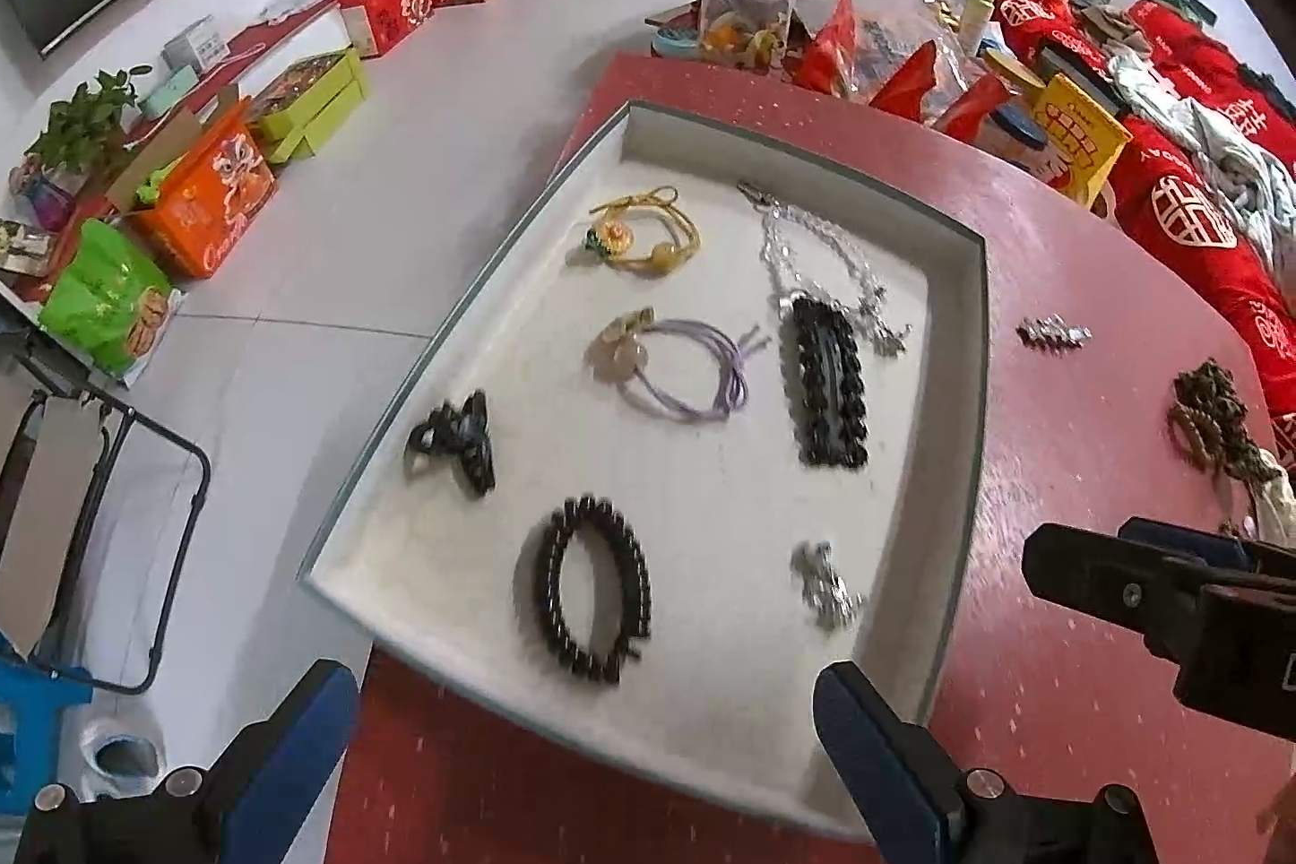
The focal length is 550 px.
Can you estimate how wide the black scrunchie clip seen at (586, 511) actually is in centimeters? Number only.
3.9
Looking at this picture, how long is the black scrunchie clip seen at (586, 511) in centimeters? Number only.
6.5
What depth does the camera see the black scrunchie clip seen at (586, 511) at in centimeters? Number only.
19.5
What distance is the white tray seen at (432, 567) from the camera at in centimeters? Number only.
19.9
